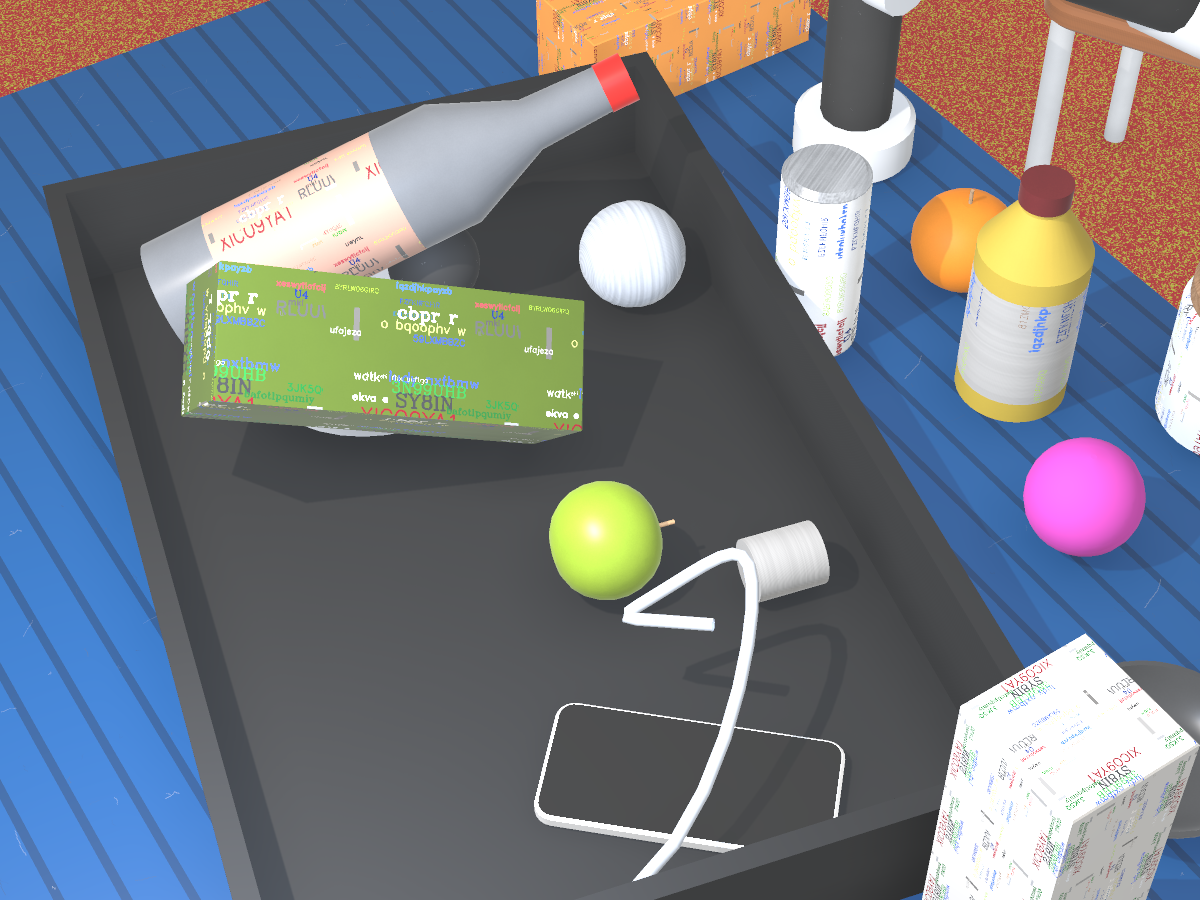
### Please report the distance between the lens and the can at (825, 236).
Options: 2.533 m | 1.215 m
1.215 m

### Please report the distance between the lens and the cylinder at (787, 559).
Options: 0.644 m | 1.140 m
1.140 m

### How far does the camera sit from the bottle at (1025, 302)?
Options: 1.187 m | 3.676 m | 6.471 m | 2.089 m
1.187 m

